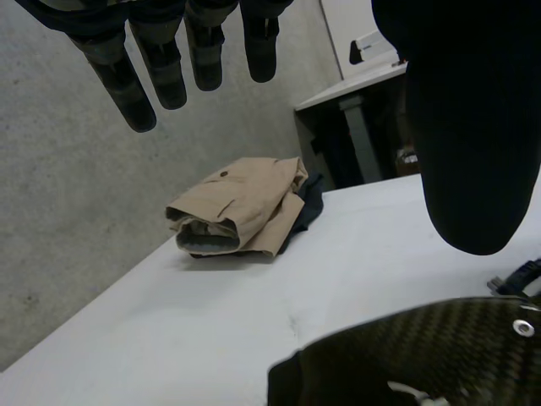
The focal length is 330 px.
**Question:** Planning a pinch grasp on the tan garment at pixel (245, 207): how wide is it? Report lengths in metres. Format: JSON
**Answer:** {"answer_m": 0.237}

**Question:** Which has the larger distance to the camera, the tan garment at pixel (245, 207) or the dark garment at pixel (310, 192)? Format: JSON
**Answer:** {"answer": "dark garment"}

